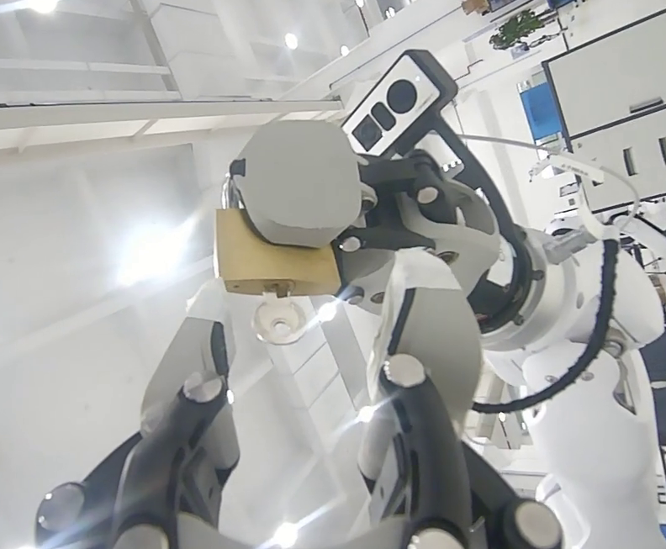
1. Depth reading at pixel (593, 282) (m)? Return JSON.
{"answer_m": 0.33}
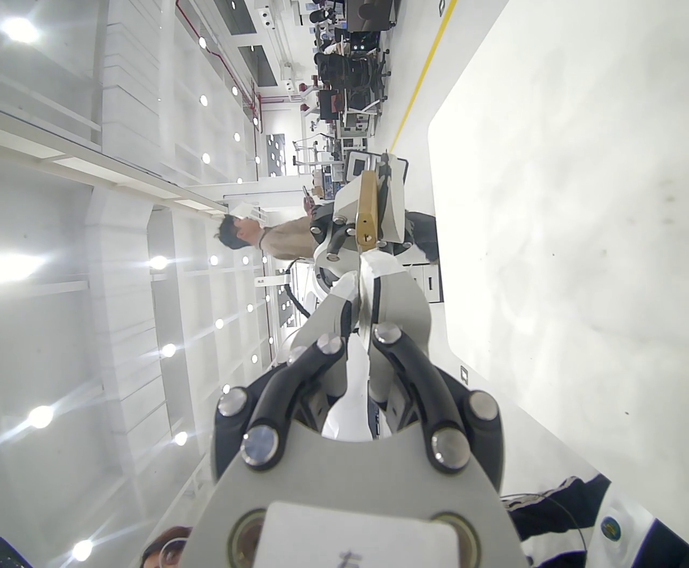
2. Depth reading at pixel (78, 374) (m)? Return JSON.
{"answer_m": 2.64}
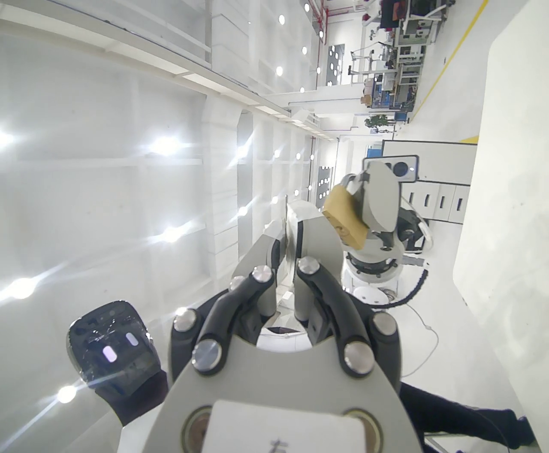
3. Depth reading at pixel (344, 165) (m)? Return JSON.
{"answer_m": 6.38}
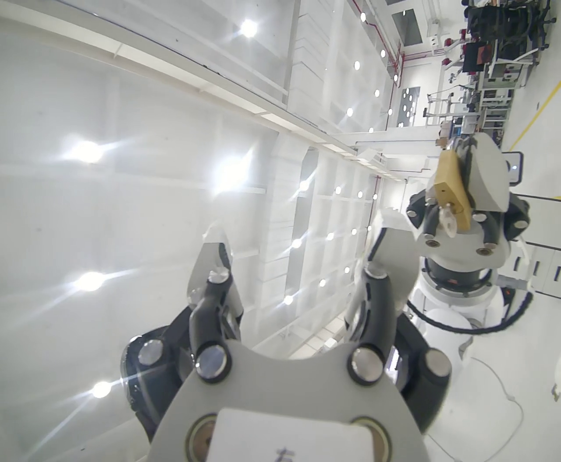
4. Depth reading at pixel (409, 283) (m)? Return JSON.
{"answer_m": 0.09}
